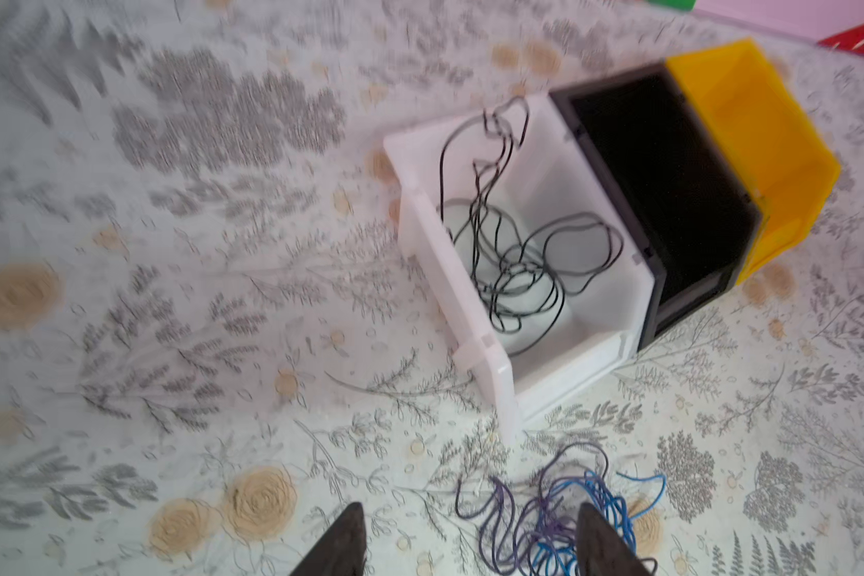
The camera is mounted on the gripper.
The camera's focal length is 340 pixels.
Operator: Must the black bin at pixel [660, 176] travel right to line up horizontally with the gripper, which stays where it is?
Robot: no
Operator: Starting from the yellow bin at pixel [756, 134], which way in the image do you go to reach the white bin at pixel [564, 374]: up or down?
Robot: down
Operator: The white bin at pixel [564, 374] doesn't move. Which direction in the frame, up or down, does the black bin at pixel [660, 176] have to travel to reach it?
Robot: down
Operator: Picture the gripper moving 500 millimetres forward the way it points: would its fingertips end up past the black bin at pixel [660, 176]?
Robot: yes
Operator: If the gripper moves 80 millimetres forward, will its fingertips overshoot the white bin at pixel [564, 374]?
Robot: no
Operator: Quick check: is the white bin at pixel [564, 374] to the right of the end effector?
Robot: yes
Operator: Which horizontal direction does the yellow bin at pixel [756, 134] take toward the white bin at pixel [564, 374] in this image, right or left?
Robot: left
